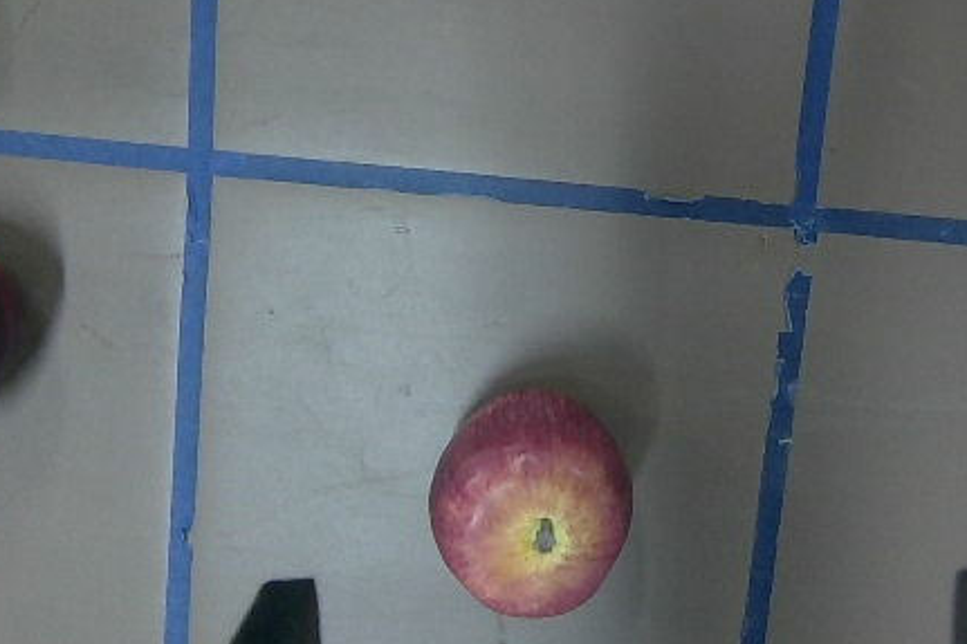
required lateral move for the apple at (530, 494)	left
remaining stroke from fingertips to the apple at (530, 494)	0.195 meters
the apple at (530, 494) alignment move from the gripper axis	0.020 meters to the left, 0.059 meters down
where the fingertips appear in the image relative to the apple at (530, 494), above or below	below
